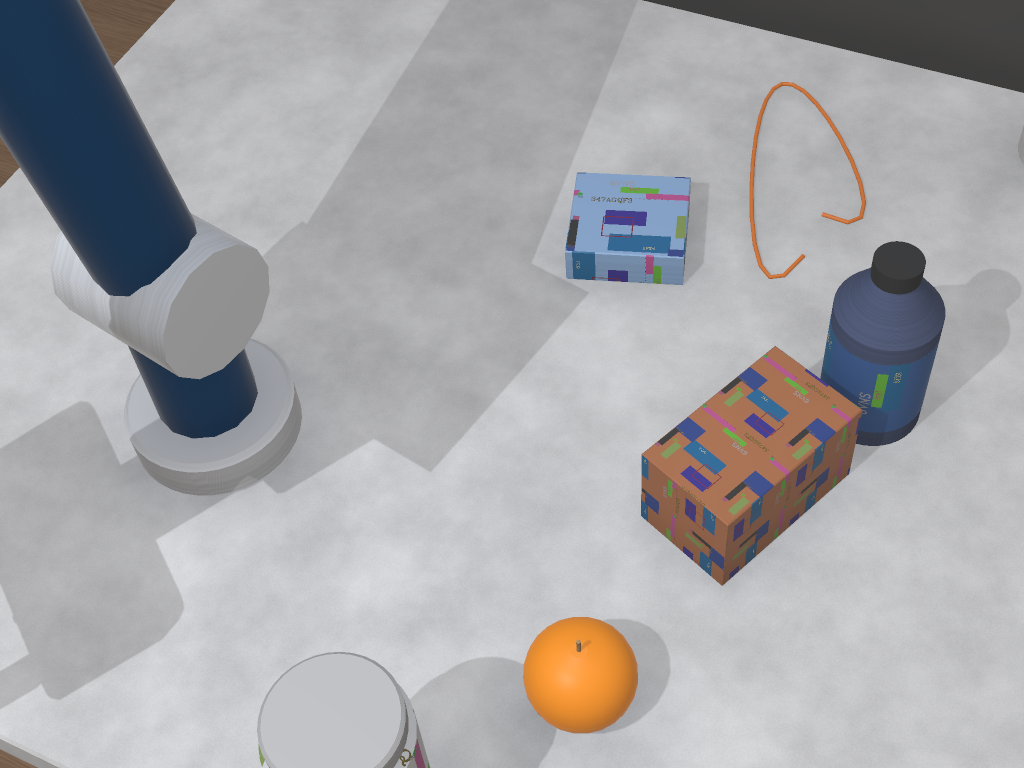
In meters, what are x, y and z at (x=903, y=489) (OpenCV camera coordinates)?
(0.247, 0.066, 0.909)

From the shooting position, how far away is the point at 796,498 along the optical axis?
875mm

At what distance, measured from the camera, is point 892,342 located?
0.851m

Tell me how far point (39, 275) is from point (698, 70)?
537mm

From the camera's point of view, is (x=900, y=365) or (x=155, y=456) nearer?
(x=900, y=365)

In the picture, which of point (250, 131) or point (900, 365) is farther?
point (250, 131)

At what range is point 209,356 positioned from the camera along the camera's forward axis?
848mm

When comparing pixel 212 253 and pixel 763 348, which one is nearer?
pixel 212 253

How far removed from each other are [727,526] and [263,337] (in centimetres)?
37.7

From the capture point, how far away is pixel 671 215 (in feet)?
3.363

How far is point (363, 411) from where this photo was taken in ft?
3.199

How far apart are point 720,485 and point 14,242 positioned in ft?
1.920

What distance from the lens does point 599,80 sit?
116.1 centimetres

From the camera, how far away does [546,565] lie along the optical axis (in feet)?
2.931

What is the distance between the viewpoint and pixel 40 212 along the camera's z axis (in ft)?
3.650

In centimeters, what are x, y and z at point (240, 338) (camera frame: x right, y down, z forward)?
(-16.3, -2.7, 86.5)

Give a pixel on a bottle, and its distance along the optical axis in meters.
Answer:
(885, 342), 0.852 meters

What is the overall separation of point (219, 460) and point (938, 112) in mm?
608
